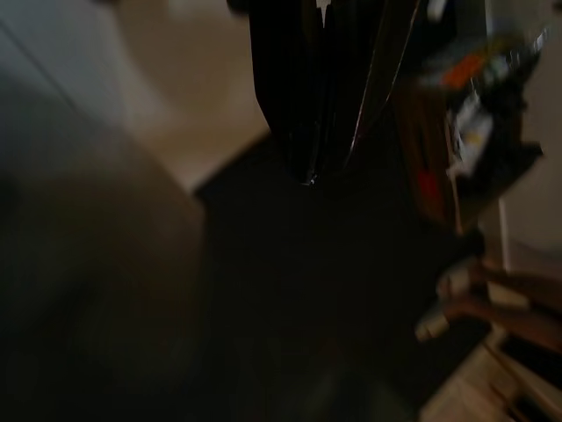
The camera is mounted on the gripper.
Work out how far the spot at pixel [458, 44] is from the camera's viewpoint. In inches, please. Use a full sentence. The range from the camera to the spot at pixel [458, 44] is 33.9 in.
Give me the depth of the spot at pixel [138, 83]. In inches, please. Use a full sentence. From the lens, the spot at pixel [138, 83] is about 25.1 in away.
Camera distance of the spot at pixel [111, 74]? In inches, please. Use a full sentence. The spot at pixel [111, 74] sits 24.1 in from the camera.
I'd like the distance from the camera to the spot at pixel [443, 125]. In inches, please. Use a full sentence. Looking through the camera, the spot at pixel [443, 125] is about 31.4 in away.
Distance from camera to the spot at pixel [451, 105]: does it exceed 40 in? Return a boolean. false
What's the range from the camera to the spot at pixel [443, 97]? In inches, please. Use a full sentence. The distance from the camera to the spot at pixel [443, 97] is 30.1 in.
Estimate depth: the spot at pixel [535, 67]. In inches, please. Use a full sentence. Along the camera's viewing axis, the spot at pixel [535, 67] is 32.3 in out.
